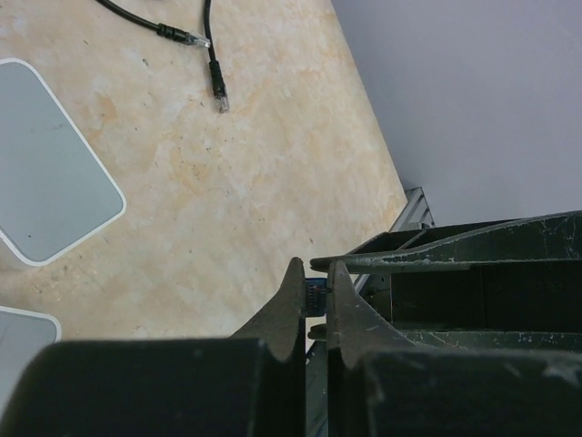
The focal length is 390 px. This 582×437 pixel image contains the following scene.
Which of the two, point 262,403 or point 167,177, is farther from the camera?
point 167,177

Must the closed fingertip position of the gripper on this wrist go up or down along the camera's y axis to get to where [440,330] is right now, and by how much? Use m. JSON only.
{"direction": "down", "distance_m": 0.035}

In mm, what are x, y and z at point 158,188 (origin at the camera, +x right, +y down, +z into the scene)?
(-100, -22, 306)

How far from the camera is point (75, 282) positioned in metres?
0.250

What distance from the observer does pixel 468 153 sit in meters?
0.636

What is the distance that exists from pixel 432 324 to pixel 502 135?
513mm

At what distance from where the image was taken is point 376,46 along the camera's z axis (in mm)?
631

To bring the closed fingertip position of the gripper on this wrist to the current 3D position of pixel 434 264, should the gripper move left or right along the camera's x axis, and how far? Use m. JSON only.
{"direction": "right", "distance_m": 0.049}

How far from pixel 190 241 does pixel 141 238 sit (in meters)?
0.041

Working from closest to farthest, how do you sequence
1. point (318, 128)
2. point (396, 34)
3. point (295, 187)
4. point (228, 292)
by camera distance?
1. point (228, 292)
2. point (295, 187)
3. point (318, 128)
4. point (396, 34)

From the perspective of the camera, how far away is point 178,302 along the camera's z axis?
0.988ft

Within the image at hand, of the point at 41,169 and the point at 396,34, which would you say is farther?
the point at 396,34

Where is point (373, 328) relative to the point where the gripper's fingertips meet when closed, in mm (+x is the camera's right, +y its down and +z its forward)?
(6, 4, -66)

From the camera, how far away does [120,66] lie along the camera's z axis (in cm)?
30.1

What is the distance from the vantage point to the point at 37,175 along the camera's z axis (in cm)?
22.6

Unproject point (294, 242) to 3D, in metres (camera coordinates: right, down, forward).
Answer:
(0.004, 0.025, 0.416)

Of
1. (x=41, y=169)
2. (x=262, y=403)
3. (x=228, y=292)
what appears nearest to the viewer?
(x=262, y=403)

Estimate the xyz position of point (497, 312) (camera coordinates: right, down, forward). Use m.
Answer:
(0.099, 0.045, 0.180)

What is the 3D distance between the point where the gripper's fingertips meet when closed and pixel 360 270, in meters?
0.020

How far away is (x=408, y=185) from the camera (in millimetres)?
720

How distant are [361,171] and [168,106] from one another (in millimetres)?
309

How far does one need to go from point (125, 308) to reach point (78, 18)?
203 millimetres

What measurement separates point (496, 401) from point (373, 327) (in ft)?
0.177

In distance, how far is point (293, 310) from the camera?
0.094 meters

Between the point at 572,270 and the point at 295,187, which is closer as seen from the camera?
the point at 572,270

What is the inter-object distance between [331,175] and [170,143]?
0.748 ft

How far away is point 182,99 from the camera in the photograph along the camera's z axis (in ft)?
1.114
